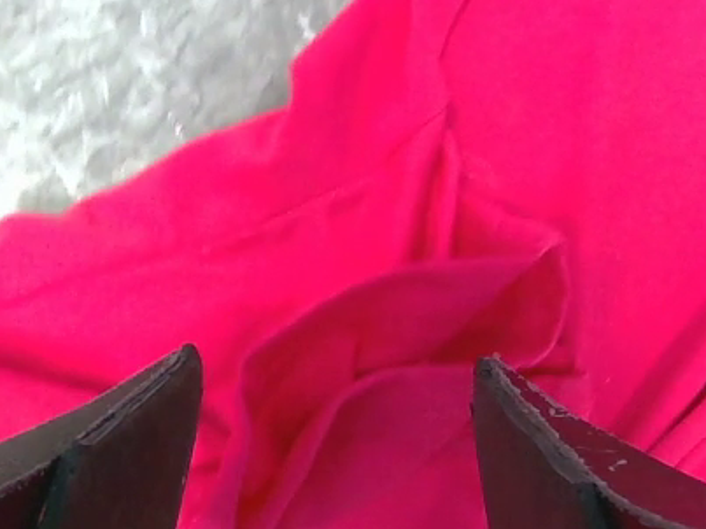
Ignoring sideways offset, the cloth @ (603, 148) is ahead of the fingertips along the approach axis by 10 centimeters.
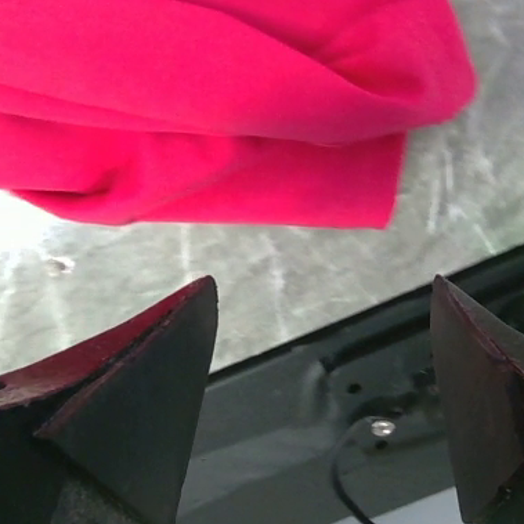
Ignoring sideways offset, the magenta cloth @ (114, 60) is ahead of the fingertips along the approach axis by 7 centimeters.
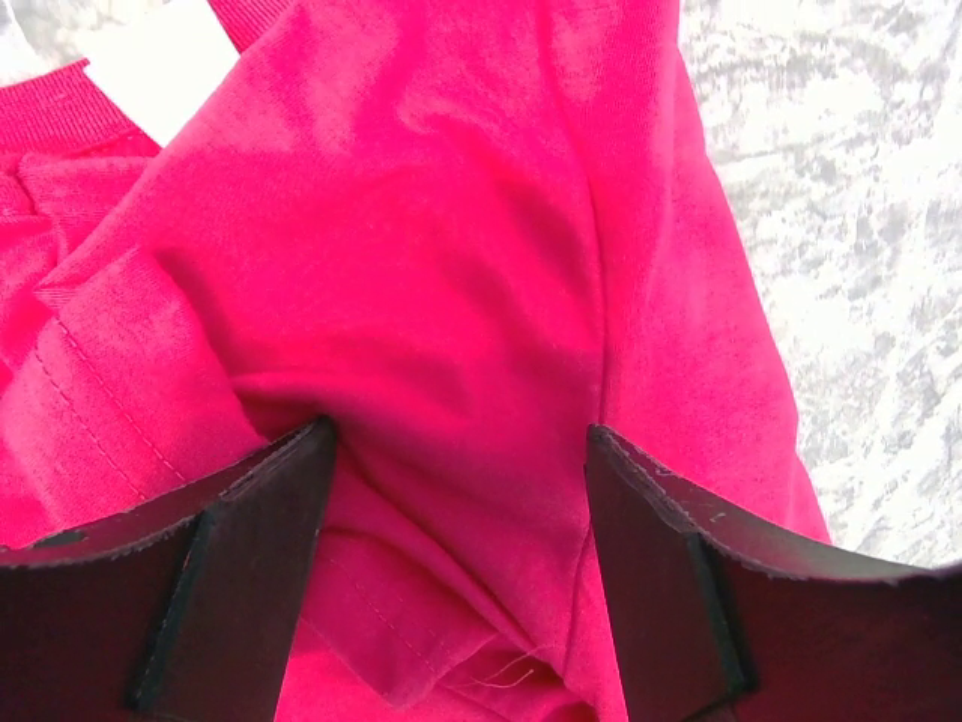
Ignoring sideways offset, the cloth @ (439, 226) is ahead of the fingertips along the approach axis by 4 centimeters.
